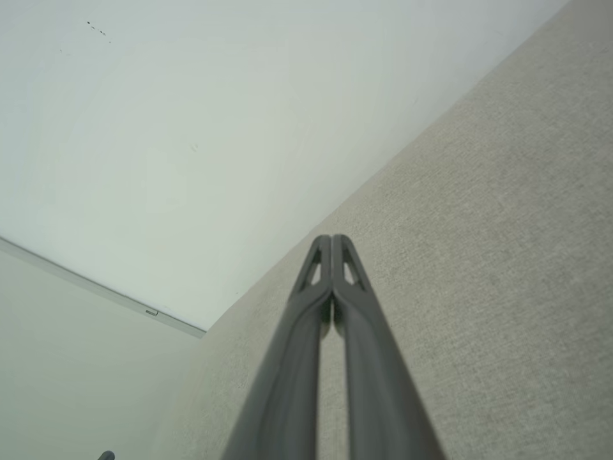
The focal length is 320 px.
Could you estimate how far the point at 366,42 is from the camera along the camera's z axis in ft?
1.697

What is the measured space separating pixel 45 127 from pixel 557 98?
0.923m

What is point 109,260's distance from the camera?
3.135 feet

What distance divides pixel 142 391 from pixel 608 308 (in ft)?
4.039

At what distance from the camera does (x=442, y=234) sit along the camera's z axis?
0.836 feet

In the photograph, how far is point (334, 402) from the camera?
254 millimetres

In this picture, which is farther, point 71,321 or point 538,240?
point 71,321

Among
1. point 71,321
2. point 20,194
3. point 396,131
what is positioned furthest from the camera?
point 71,321

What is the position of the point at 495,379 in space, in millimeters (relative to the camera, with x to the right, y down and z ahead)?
(106, 84, 167)

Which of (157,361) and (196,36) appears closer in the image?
(196,36)

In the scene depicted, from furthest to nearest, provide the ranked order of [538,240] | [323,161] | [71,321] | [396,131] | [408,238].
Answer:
[71,321] > [323,161] > [396,131] > [408,238] > [538,240]

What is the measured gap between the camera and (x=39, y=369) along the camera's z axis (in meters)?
0.927

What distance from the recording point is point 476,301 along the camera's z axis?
0.199m

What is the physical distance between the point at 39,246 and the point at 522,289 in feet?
3.975

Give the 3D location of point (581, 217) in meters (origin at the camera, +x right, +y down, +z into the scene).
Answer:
(0.164, -0.007, 0.171)

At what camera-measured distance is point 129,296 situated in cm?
105.7

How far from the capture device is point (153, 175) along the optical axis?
744mm

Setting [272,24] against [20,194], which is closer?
[272,24]

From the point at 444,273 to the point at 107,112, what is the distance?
730 millimetres

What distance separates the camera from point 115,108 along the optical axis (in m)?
0.654

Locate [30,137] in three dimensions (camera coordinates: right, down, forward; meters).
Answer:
(-0.633, -0.213, 0.728)

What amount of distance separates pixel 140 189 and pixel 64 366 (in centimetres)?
62.8

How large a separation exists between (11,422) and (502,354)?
123.4 centimetres
